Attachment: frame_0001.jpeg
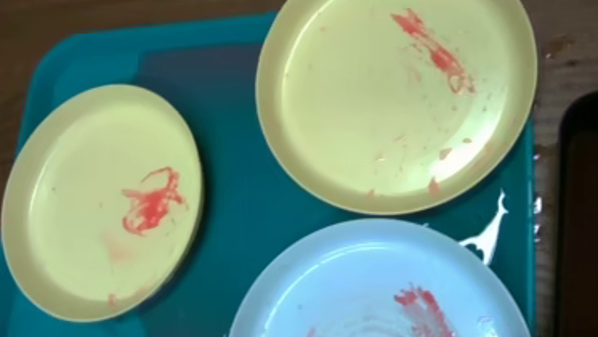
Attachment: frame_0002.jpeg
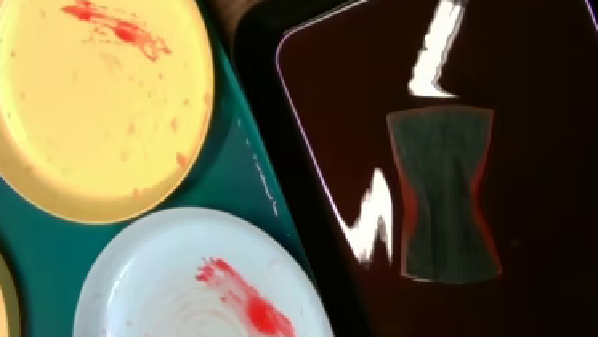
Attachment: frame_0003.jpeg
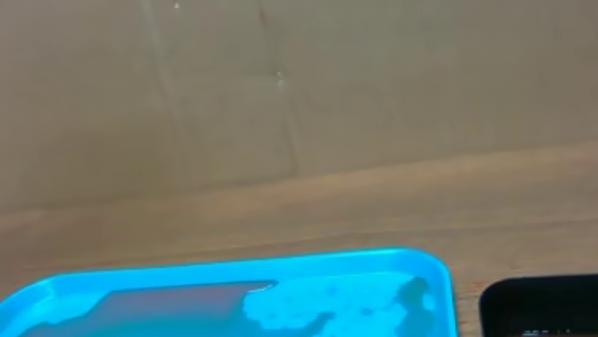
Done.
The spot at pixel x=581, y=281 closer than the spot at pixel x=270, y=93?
yes

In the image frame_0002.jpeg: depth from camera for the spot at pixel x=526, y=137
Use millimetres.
270

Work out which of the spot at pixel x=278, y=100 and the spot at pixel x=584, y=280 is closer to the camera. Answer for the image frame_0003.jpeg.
spot at pixel x=584, y=280

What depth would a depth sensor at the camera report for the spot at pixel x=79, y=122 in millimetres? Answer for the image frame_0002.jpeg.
353

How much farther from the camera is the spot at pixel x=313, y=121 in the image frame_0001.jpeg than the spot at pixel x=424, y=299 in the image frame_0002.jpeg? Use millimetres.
84

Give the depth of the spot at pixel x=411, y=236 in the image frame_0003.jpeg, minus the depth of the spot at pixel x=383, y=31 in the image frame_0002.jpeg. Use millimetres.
181

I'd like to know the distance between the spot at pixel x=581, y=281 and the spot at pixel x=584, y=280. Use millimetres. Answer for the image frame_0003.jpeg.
2

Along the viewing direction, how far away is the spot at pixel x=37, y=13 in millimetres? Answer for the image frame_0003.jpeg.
656

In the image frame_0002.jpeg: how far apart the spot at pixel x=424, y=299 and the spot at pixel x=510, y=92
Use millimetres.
122

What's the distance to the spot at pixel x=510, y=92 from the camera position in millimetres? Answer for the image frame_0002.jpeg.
272

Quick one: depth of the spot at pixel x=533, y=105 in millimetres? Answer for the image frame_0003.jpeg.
574

